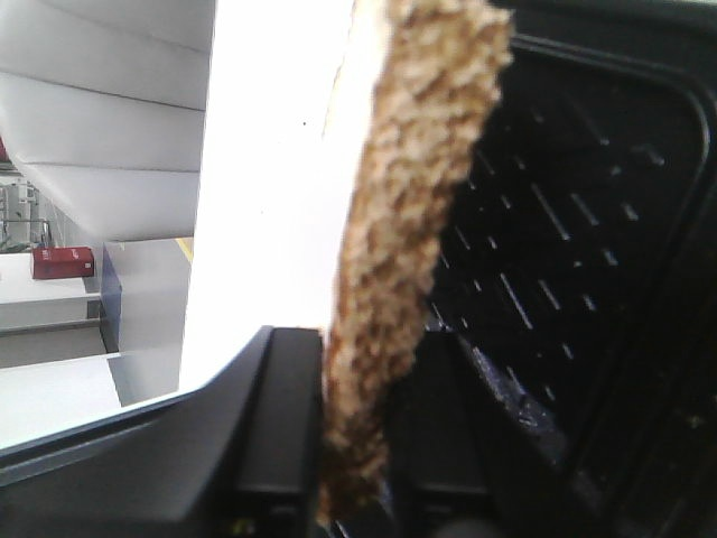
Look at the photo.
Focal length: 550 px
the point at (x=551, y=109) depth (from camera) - 0.139 metres
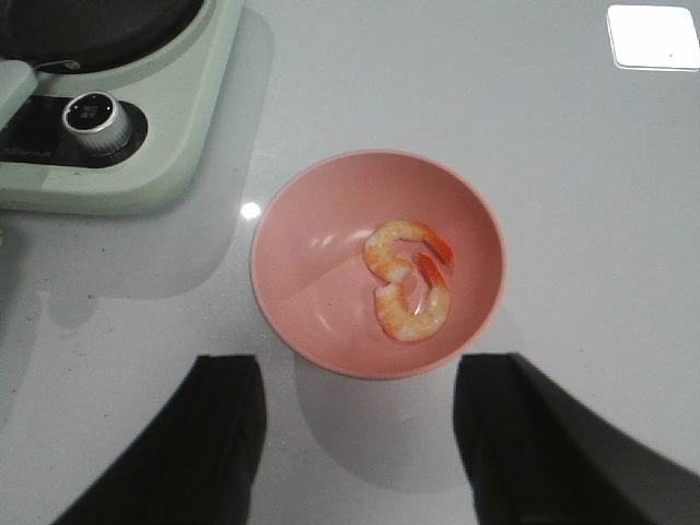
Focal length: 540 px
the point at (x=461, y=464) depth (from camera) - 0.291 metres
